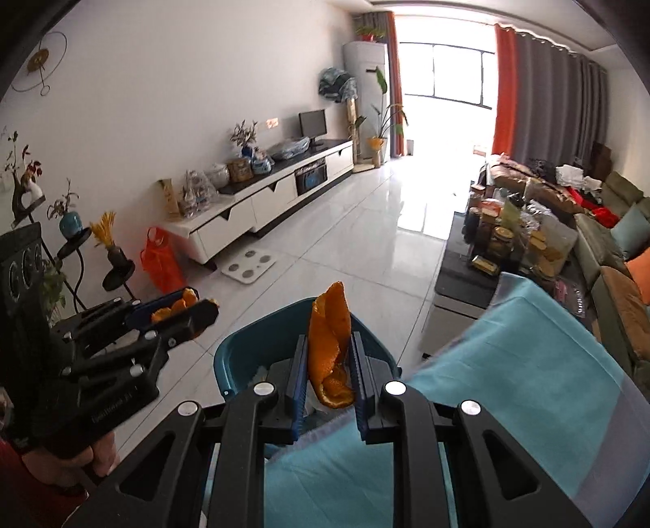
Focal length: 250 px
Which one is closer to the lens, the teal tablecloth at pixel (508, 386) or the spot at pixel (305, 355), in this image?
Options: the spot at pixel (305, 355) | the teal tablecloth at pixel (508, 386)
the spot at pixel (305, 355)
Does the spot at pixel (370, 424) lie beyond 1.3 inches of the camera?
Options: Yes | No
Yes
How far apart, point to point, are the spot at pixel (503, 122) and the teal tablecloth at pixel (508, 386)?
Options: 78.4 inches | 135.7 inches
135.7 inches
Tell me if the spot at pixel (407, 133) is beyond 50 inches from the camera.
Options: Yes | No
Yes
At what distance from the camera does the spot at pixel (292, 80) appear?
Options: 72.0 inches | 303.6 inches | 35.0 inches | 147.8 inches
72.0 inches
